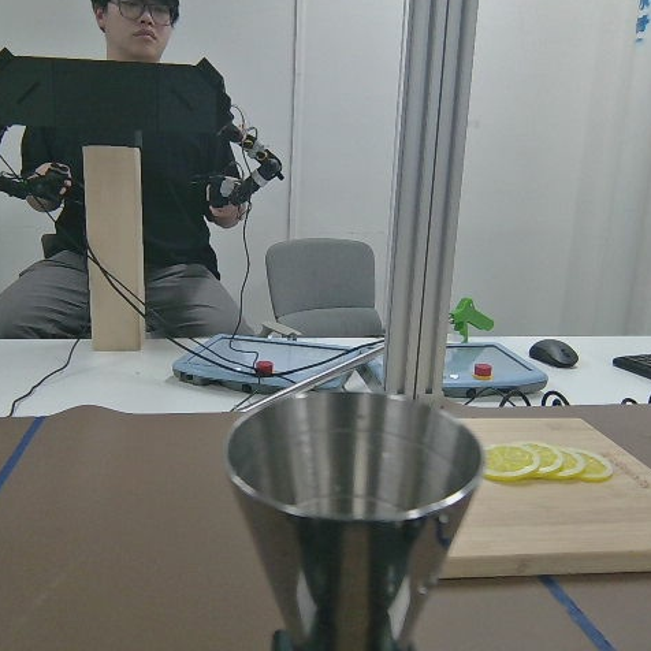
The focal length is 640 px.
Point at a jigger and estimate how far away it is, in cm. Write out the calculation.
Pixel: (328, 527)
Endpoints: (246, 521), (460, 521)
Size in pixels = 460 - 246 = 214 px
Physical size ≈ 6.0 cm
Distance from the camera = focal length × physical size / size in pixels = 640 × 6.0 / 214 = 17.9 cm
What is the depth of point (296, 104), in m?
2.472
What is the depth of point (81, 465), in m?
0.569
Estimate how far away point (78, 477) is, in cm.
54.6
